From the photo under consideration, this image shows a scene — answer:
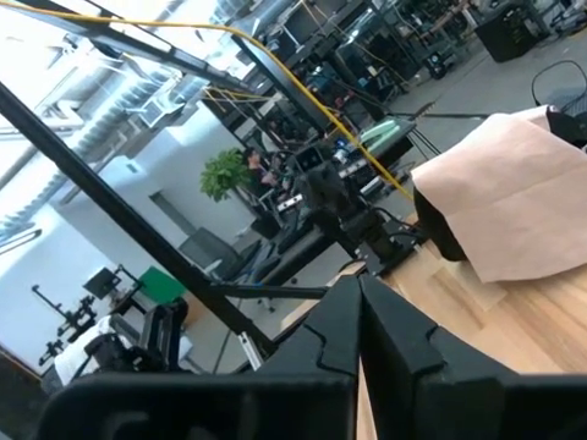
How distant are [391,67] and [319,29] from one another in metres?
1.22

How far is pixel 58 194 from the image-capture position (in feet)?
16.86

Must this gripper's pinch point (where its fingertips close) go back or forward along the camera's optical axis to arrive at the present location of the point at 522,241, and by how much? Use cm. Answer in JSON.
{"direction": "forward", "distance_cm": 38.0}

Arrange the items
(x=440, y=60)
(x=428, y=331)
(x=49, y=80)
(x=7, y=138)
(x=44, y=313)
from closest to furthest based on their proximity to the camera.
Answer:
1. (x=428, y=331)
2. (x=49, y=80)
3. (x=7, y=138)
4. (x=44, y=313)
5. (x=440, y=60)

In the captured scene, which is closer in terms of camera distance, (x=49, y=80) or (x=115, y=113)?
(x=49, y=80)

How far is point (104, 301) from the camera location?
5.39 meters

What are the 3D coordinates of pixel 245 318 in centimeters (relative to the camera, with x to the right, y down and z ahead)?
(-10.7, 22.4, 91.5)

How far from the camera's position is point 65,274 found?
525.4 centimetres

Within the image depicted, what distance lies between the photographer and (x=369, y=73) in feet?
18.12

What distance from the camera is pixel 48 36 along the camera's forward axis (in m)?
3.86

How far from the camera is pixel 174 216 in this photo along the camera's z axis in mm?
5082

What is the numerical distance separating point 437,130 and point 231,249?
2.74 meters

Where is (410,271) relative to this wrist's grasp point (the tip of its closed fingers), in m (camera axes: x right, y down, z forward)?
(0.219, 0.087, 0.686)

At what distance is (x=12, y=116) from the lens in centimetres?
85.5

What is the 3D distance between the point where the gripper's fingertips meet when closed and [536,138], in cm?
46.7

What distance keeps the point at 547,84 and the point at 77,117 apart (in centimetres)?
493.5

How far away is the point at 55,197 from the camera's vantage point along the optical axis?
5.14 m

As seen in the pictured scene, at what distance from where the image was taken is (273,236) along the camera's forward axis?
178.4 centimetres

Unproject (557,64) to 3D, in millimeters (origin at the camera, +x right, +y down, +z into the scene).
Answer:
(2474, -1466, 3518)

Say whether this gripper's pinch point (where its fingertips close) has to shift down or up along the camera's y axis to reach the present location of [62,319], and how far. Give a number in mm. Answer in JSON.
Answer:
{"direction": "down", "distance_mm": 1215}

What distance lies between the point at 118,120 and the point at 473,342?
16.672ft

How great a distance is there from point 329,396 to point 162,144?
17.445 feet

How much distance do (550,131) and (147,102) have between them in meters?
5.00

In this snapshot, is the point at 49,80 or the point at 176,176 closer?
the point at 49,80

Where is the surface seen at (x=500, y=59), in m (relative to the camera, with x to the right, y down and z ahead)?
(2.541, -1.972, 4.661)

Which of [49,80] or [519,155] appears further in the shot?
[49,80]

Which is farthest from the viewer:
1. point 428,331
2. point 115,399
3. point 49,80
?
point 49,80
